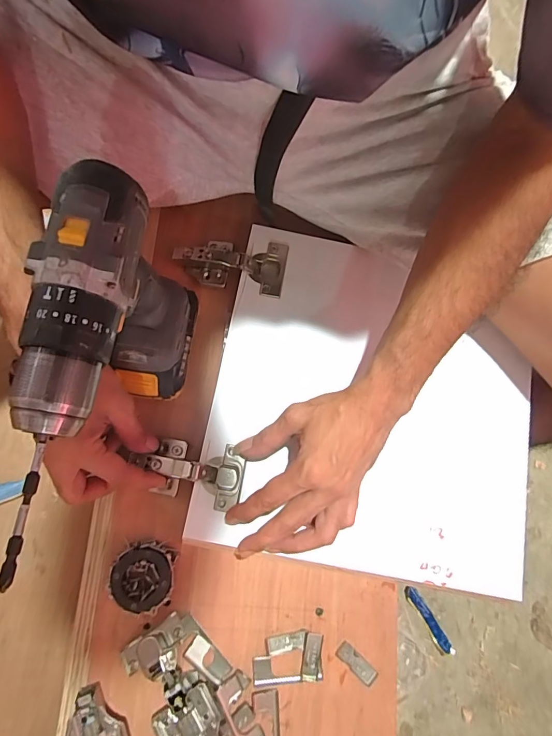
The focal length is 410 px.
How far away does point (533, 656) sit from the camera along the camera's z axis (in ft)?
2.431

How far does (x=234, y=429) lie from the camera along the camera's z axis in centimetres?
41.0

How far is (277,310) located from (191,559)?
262 millimetres

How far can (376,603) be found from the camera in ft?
1.307

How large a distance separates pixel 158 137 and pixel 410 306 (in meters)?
0.270

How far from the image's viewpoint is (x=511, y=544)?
1.316 feet

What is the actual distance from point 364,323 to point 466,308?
0.123 metres

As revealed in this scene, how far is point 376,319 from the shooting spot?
1.443 ft

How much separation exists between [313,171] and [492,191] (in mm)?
160

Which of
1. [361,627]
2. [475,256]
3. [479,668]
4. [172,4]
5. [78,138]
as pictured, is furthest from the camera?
[479,668]

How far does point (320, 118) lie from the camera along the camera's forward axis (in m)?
0.349

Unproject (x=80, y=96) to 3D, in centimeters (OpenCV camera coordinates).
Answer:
(-16.0, -22.2, 33.8)

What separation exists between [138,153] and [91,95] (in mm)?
54

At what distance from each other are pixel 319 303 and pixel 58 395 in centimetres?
28.8

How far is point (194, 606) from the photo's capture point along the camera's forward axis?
0.385 metres

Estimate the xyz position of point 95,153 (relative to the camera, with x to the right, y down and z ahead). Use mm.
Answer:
(-158, -188, 363)

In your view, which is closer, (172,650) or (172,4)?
(172,4)

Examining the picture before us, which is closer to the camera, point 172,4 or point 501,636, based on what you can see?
point 172,4

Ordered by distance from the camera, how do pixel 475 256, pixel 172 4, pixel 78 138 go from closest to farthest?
pixel 172 4
pixel 475 256
pixel 78 138

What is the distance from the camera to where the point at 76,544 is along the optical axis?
2.141ft

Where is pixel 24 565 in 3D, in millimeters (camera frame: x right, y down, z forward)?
(-383, 301, 630)

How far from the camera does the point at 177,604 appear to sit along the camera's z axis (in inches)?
14.95

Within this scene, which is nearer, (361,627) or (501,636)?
(361,627)
